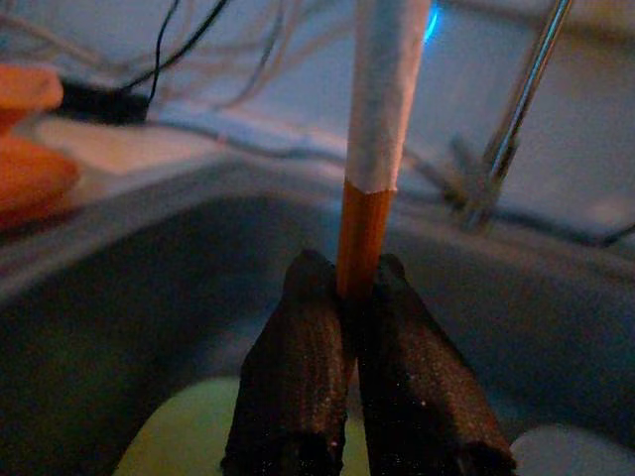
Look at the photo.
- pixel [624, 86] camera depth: 37.6 centimeters
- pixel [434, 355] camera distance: 6.4 centimeters
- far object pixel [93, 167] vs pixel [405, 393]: pixel [93, 167]
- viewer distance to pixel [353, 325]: 8.1 centimeters
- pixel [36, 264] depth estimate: 18.0 centimeters
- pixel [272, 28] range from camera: 42.3 centimeters
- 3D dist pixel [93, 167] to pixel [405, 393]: 32.2 centimeters
